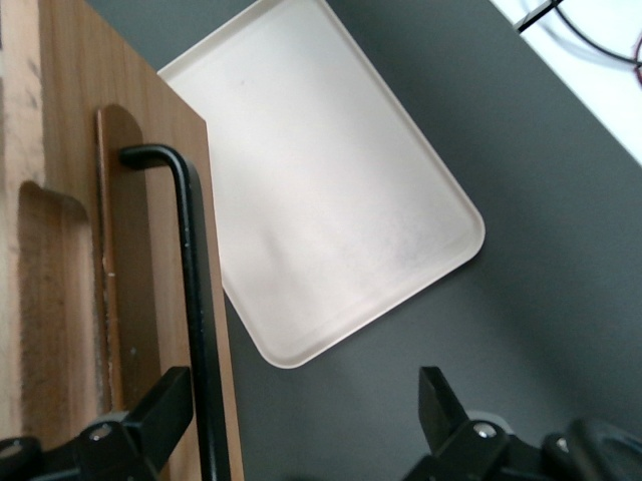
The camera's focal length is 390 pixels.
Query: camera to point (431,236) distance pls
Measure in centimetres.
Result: 40.3 centimetres or so.
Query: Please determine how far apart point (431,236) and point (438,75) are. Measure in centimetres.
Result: ~17.8 centimetres
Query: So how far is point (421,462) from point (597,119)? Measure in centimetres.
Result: About 44.0 centimetres.
